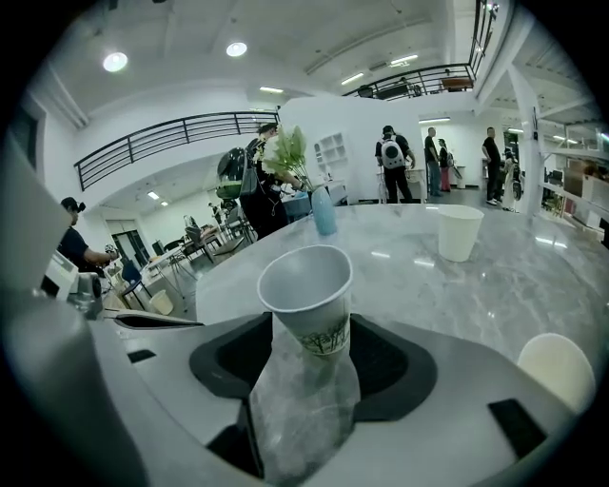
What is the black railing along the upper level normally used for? Stopping people from falling
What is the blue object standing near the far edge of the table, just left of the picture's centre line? A bottle or vase
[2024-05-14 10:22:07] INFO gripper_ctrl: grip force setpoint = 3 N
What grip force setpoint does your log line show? 3 N
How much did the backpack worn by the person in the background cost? I can't tell from the photo.
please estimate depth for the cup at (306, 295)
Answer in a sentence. That's 13 cm.
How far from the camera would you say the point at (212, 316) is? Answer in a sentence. That's 20 cm.
